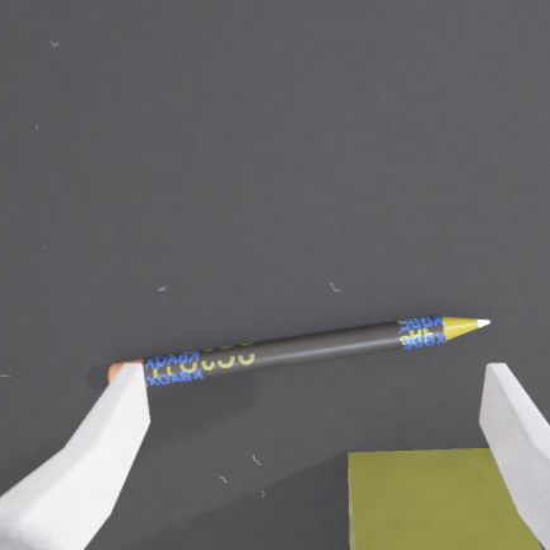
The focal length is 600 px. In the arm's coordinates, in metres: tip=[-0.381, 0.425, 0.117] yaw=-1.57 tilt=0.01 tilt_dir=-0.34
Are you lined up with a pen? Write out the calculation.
Pen: at (301, 349)
Where the gripper would land: (314, 302)
Gap right in the image ≈ -0.003 m
Gap up in the image ≈ -0.011 m
Image right, in the arm's axes = (cos(yaw), sin(yaw)) = (cos(-1.57), sin(-1.57)) = (0.001, -1.000)
Image up, in the arm's axes = (-sin(yaw), cos(yaw)) = (1.000, 0.001)
Move = gap right · image right + gap up · image up = -0.003 · (0.001, -1.000) + (-0.011) · (1.000, 0.001) = (-0.011, 0.003) m
Target = tip + move = (-0.381, 0.425) + (-0.011, 0.003) = (-0.392, 0.428) m
Distance to move = √((-0.011)² + 0.003²) = 0.011 m
Lined up (within 0.02 m)? 0.011 < 0.02, so yes
